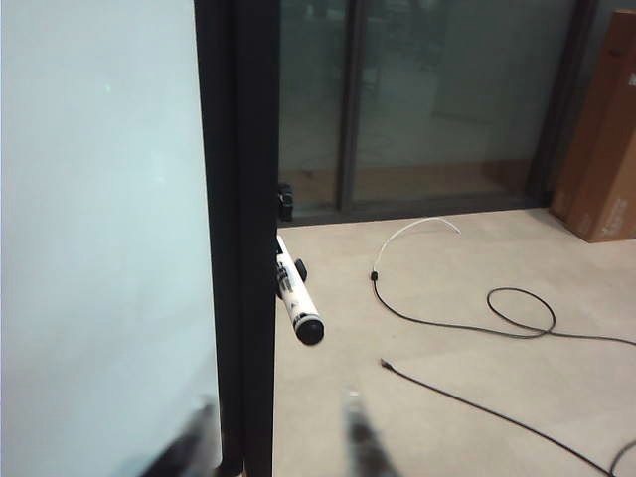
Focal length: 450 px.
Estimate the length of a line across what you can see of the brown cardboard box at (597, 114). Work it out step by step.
Physical size ≈ 12.2 cm
Opposite edges: (582, 109), (606, 117)
Size in pixels = √((606 − 582)² + (117 − 109)²) = 25 px
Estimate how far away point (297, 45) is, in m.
1.749
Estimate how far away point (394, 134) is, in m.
2.068
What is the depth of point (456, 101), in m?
2.081
